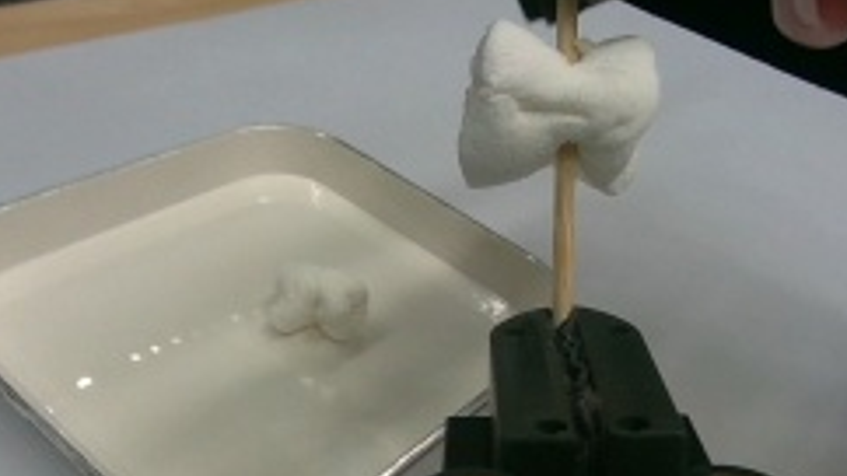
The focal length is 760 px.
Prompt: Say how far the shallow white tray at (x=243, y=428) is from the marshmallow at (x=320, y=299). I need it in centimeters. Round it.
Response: 5 centimeters

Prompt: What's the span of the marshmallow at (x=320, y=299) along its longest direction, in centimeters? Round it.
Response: 3 centimeters

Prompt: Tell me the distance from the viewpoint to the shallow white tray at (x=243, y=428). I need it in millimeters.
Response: 206 millimeters

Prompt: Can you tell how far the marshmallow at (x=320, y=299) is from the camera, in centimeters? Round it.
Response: 24 centimeters

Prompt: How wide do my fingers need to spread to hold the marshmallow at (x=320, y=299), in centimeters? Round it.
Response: 2 centimeters

